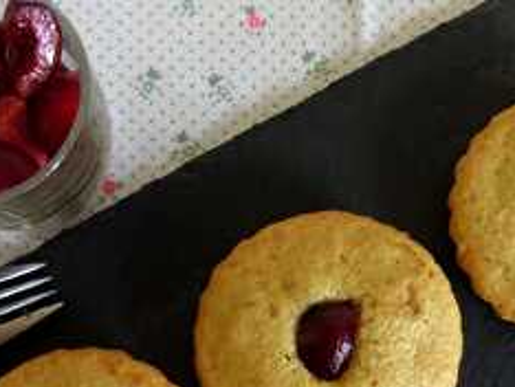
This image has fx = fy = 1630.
(1) what depth is the cake with cherry center at (x=329, y=344) at
Solution: 0.437 m
